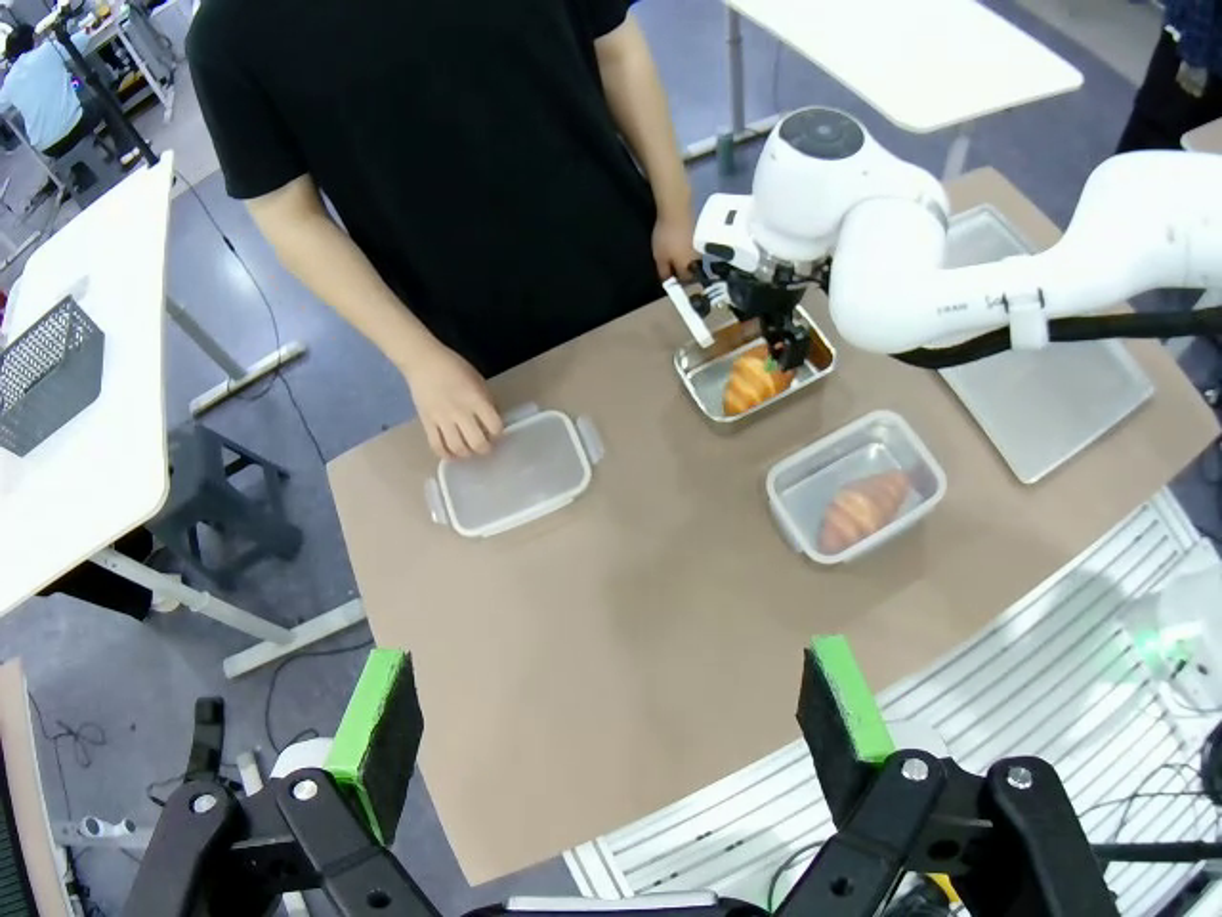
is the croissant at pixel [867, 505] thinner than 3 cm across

no

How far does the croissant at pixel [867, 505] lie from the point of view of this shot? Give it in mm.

741 mm

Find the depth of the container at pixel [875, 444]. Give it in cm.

81.1 cm

